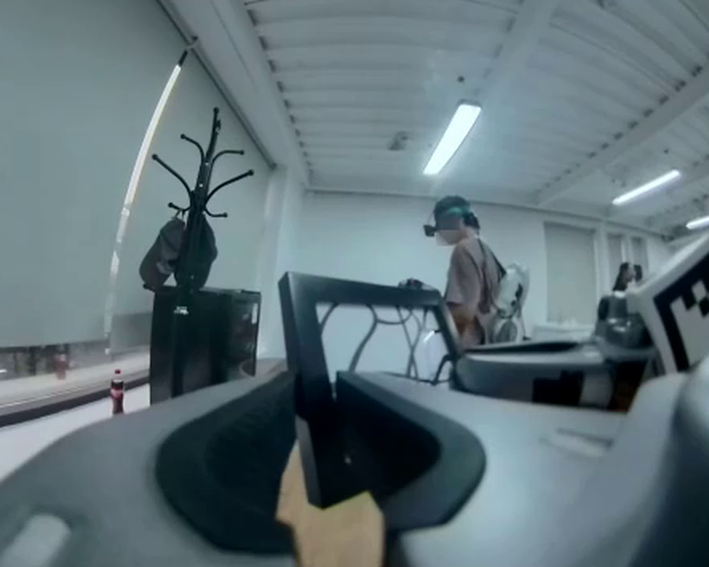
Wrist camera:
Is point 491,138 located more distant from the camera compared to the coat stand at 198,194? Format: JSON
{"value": true}

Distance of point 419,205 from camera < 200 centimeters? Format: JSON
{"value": false}

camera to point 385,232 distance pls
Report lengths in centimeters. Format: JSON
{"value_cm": 345.2}

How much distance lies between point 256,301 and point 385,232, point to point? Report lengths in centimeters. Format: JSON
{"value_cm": 262.1}

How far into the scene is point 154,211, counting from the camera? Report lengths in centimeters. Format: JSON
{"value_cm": 94.0}

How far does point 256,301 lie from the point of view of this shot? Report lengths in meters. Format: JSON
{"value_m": 1.153}

